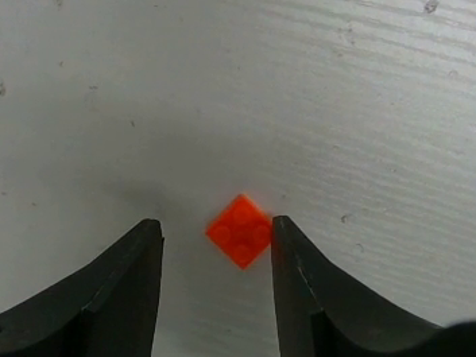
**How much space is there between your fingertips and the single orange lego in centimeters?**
0.9

